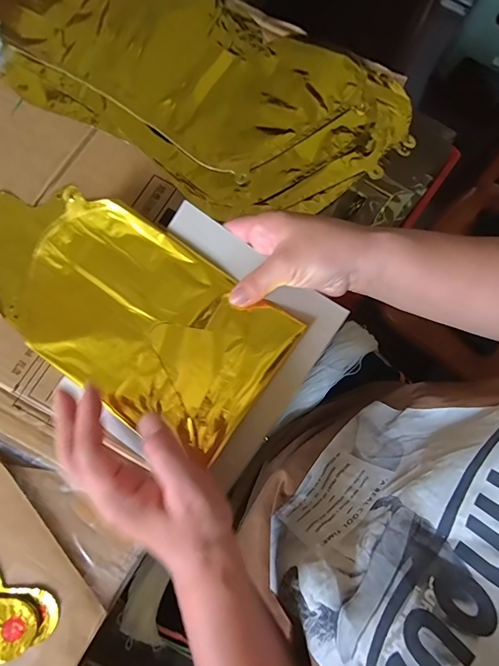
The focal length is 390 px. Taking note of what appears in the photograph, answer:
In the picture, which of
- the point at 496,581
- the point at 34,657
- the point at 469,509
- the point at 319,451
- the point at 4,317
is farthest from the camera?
the point at 319,451

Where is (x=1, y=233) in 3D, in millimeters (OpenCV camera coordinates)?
(-224, -88, 354)

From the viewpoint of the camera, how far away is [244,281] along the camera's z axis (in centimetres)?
31.0

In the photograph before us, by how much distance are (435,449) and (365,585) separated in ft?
0.331

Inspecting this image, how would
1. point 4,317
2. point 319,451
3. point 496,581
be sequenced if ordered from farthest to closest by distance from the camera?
point 319,451 > point 4,317 > point 496,581

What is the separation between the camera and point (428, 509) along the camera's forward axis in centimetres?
21.5

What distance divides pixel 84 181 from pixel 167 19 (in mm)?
223

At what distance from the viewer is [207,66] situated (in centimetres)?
42.5

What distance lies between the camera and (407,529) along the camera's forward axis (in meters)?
0.212

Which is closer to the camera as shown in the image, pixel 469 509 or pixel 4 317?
pixel 469 509

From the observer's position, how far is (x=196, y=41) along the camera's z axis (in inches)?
17.19

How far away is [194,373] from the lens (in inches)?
12.14

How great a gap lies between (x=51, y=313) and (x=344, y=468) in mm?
291

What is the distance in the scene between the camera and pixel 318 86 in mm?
427

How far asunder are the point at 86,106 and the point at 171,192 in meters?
0.130

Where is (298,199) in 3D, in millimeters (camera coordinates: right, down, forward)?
(49, -129, 388)

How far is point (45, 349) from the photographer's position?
316mm

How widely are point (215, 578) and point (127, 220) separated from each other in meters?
0.273

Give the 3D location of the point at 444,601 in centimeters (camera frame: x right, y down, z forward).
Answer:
(9.3, 12.9, 17.7)

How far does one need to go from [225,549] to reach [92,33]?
0.515 metres

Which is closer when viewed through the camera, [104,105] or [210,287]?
[210,287]

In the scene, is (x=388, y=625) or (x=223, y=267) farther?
(x=223, y=267)

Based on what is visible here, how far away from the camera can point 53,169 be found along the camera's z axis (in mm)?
379
